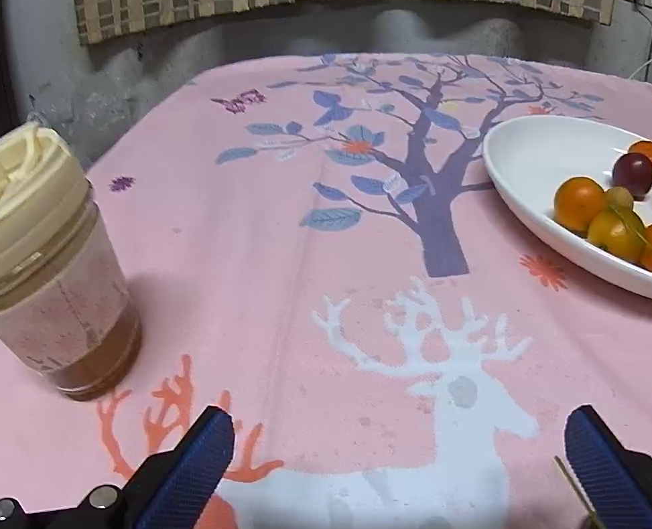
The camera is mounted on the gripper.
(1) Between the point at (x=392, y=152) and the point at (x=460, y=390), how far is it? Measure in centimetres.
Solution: About 23 cm.
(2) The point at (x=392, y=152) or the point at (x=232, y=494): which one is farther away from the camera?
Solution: The point at (x=392, y=152).
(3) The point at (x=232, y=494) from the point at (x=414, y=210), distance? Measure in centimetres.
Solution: About 21 cm.
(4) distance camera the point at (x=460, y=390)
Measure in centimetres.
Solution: About 17 cm.
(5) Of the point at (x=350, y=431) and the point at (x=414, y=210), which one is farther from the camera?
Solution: The point at (x=414, y=210).
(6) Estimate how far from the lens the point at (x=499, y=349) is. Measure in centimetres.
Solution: About 18 cm.
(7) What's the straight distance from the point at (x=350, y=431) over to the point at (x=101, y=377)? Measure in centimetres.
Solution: About 13 cm.
